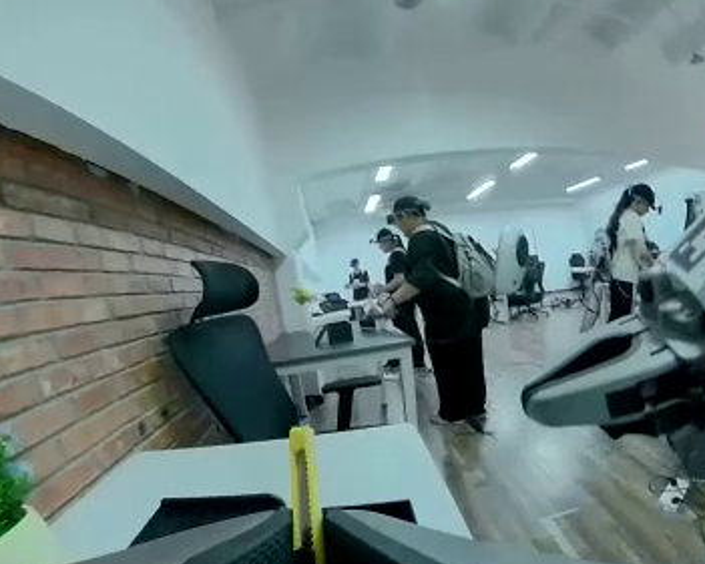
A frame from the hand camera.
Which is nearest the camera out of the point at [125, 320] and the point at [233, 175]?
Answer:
The point at [125, 320]
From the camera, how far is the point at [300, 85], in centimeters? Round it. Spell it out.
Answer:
Two hundred eighty-six centimetres
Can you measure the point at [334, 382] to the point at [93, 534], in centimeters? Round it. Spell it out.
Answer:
One hundred four centimetres
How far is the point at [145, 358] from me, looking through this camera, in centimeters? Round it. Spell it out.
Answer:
Sixty-six centimetres
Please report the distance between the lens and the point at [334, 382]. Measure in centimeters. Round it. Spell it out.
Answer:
One hundred twenty-three centimetres
